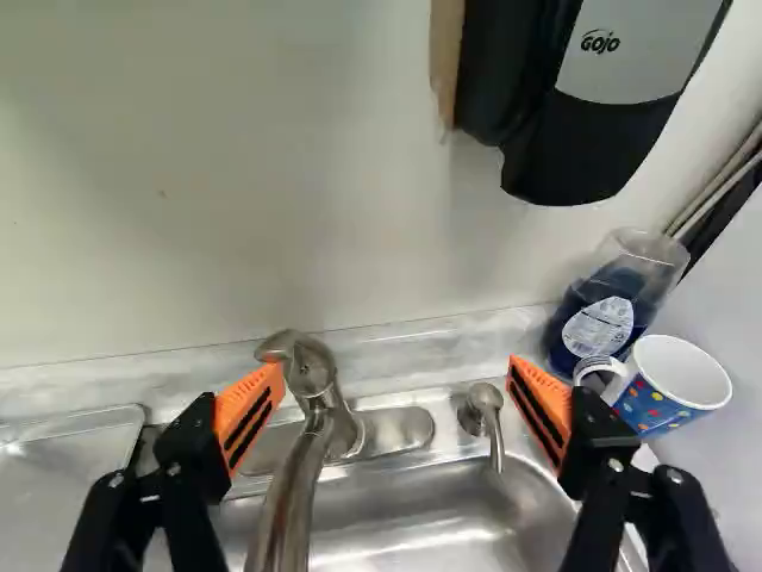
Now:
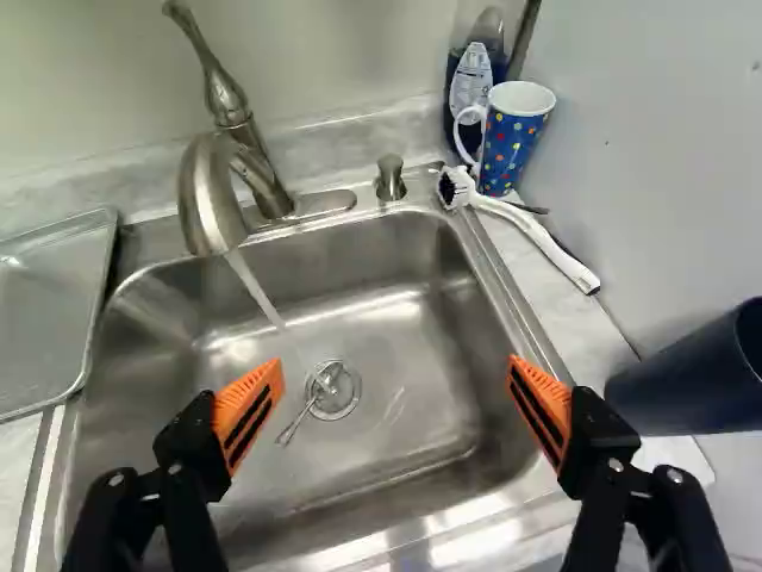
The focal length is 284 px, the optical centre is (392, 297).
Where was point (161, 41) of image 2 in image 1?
[242, 268]
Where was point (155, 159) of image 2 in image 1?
[204, 366]
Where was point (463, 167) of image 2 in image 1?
hidden
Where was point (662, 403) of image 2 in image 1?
out of view
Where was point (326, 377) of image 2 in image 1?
out of view
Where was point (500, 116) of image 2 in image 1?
[659, 396]
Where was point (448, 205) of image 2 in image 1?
hidden
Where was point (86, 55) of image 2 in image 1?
[148, 276]
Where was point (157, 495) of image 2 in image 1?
on the gripper
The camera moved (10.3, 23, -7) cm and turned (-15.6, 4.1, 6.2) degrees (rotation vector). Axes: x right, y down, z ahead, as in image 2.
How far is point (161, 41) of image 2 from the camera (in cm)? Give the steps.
Match in image 1: (242, 268)
Lens distortion: too large to triangulate
Depth by eye ≈ 34.0 cm
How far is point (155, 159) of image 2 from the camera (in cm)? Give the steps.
Match in image 1: (204, 366)
Lens distortion: small
Corrected for the turn = (204, 366) rotated by (15.6, -4.1, -6.2) degrees = (186, 310)
Disparity in y = 310 - 159 = 151 px
Pixels from centre = 310 - 297 = 13 px
Depth = (focal length · move down - pixels from centre · move ahead) / disparity = (284 · 23 - 13 · (-7)) / 151 = (6532 - (-91)) / 151 = 6623 / 151 = 43.9 cm
